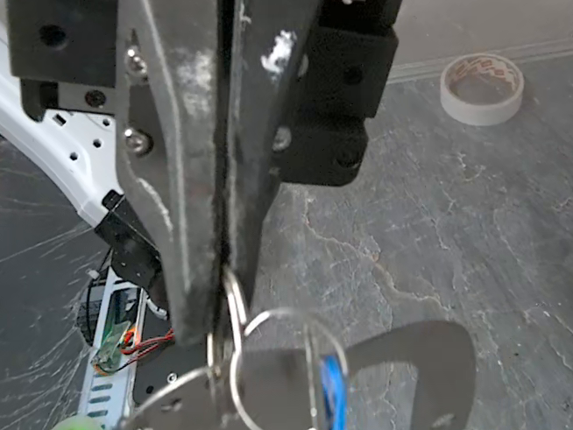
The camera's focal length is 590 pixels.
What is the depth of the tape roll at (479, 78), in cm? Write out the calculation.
Actual span ≈ 9.2 cm
Edges: (440, 89), (523, 89)
Span in the image = 523 - 440 = 83 px
Depth = focal length · actual span / span in the image = 590 · 9.2 / 83 = 65.4 cm
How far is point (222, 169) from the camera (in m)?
0.106
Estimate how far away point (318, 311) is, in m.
0.521
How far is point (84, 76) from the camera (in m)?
0.159
